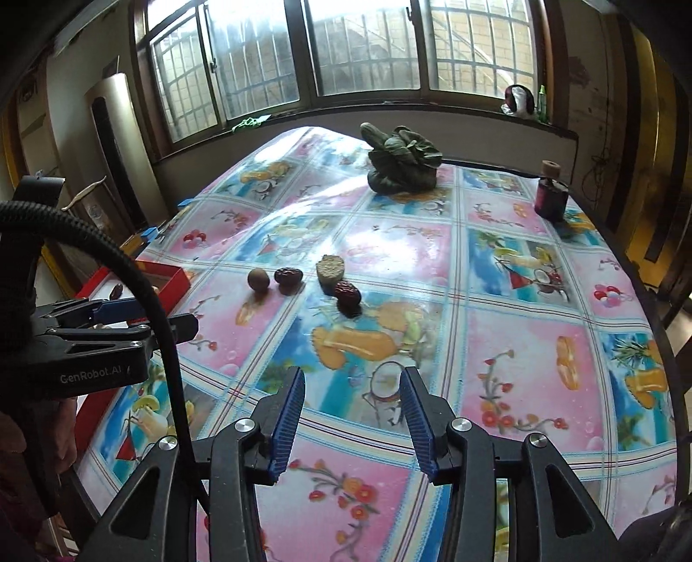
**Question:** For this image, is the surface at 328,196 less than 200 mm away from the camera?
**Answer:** no

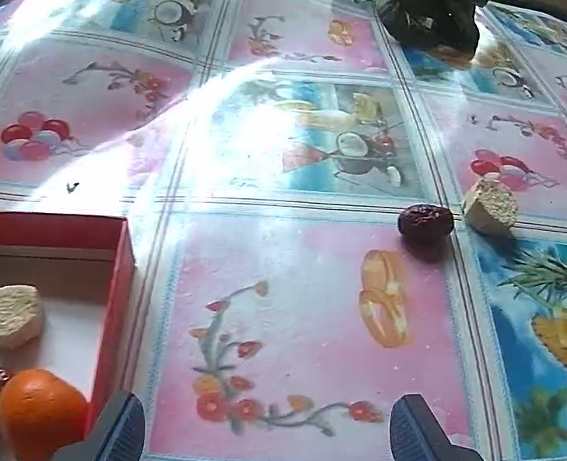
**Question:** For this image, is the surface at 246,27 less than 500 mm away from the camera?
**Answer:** yes

